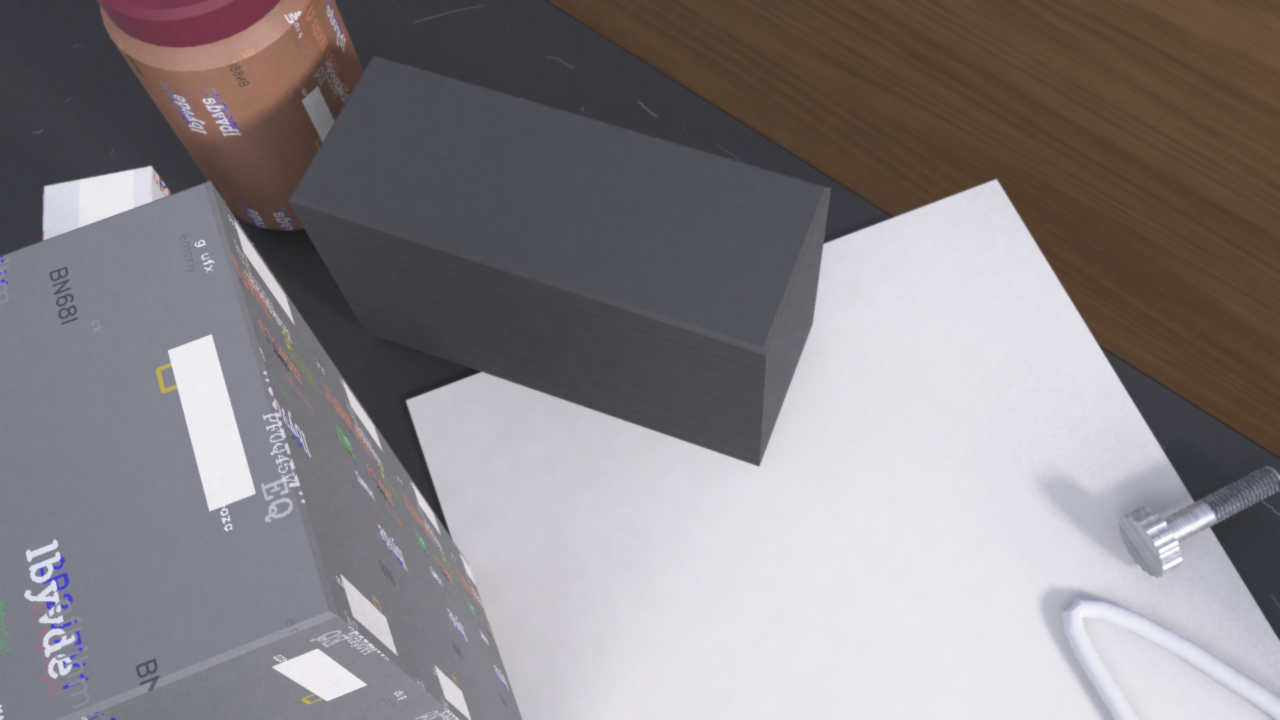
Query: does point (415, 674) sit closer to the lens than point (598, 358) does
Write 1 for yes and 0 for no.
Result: 1
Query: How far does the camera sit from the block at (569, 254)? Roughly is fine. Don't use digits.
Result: Thirty-two centimetres.
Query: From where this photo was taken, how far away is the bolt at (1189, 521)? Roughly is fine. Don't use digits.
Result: Thirty-five centimetres.
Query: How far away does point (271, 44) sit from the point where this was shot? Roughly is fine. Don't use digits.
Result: Thirty-five centimetres.
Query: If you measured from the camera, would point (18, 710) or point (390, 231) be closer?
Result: Point (18, 710).
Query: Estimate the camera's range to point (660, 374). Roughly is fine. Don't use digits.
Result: Thirty-five centimetres.
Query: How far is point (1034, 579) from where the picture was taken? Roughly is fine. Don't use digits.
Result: Thirty-six centimetres.
